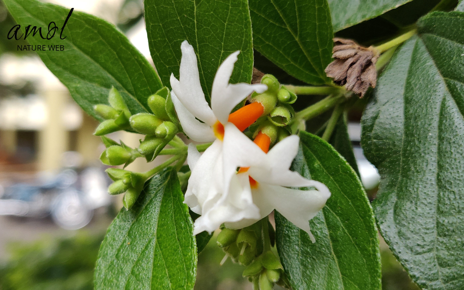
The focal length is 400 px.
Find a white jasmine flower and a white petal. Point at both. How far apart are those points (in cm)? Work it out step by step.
White jasmine flower: at (210, 126), depth ≈ 6.6 cm
White petal: at (192, 86), depth ≈ 6.3 cm
Offset across the image ≈ 0.7 cm
Depth offset = 6.6 − 6.3 = 0.3 cm
Distance = √(offset across the image² + depth offset²) = √(0.7² + 0.3²) = 0.8 cm
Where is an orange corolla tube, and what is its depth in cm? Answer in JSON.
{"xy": [264, 147], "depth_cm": 7.1}
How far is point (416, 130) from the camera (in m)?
0.08
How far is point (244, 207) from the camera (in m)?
0.06
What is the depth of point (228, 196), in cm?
5.7
